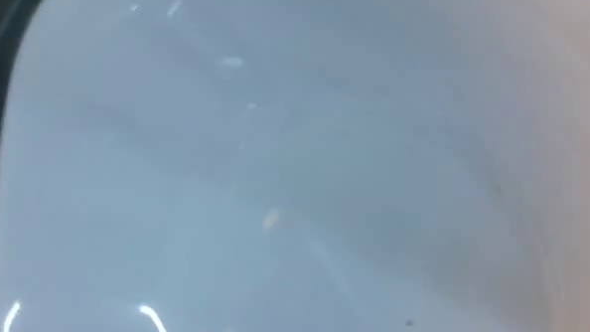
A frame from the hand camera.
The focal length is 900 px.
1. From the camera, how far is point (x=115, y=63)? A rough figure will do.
Point (x=115, y=63) sits 6 in from the camera.
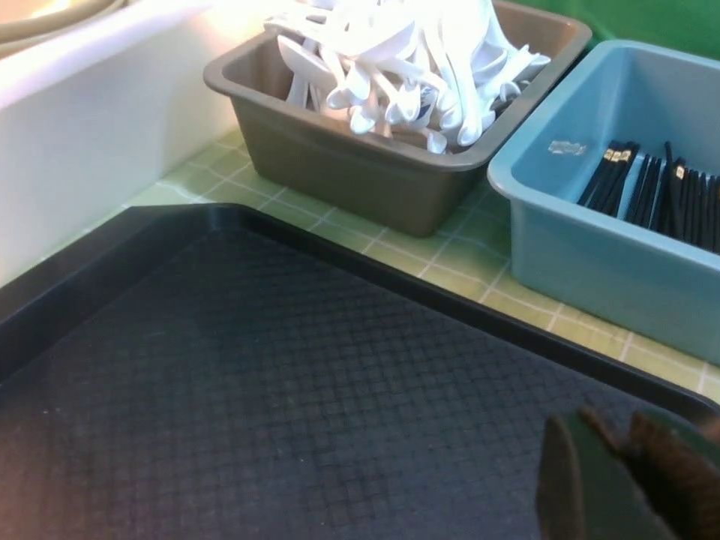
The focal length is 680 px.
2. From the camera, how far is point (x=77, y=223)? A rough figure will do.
Point (x=77, y=223) sits 17 in from the camera.
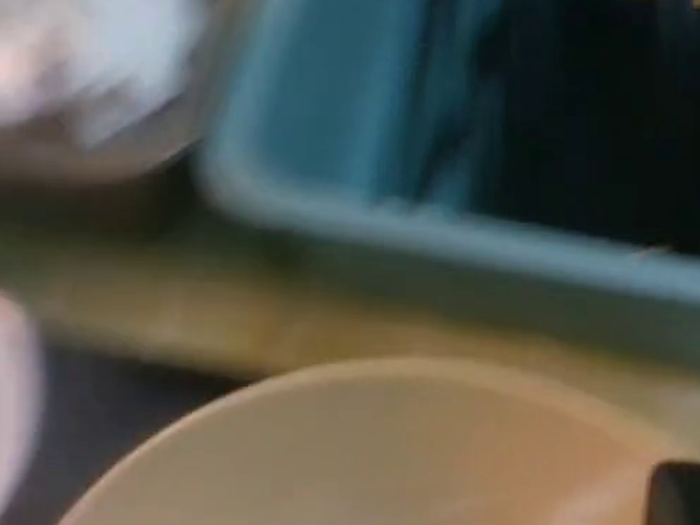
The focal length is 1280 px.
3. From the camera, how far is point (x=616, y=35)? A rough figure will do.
Point (x=616, y=35) sits 21 in from the camera.
